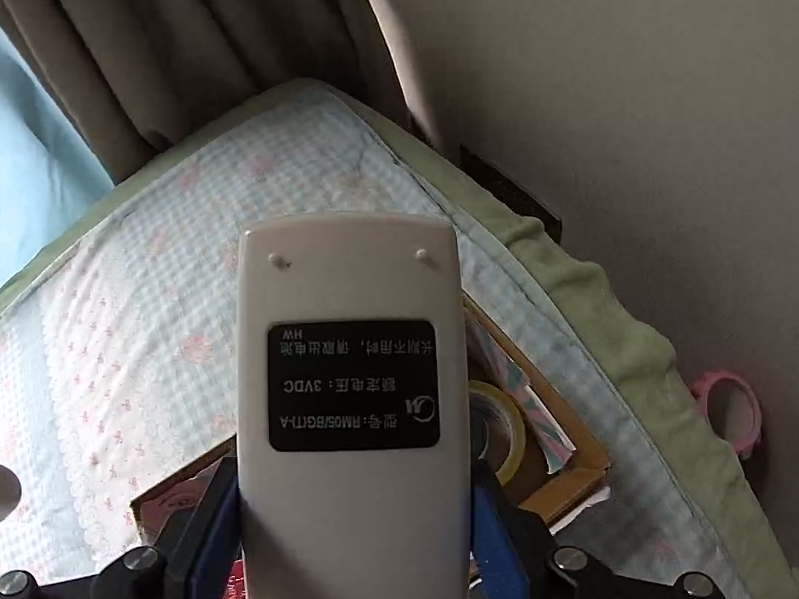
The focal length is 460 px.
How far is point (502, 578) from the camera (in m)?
0.079
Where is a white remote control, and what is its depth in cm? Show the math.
Pixel: (352, 346)
Endpoints: (241, 490), (469, 490)
Size in the image = 469 - 241 = 228 px
Physical size ≈ 5.3 cm
Depth = focal length × physical size / size in the image = 460 × 5.3 / 228 = 10.7 cm
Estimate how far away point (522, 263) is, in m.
0.432
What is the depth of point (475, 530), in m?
0.101
